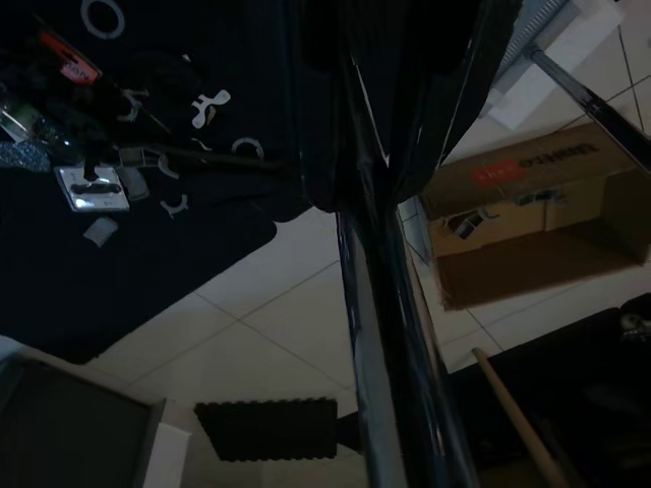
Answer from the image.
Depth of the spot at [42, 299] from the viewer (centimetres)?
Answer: 93.8 centimetres
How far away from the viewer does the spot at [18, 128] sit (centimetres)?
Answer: 64.4 centimetres
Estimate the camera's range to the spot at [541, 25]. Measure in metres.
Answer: 0.633 metres
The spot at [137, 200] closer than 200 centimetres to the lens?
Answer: yes
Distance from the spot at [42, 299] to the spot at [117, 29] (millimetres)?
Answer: 670 millimetres
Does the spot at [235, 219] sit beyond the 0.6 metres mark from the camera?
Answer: yes
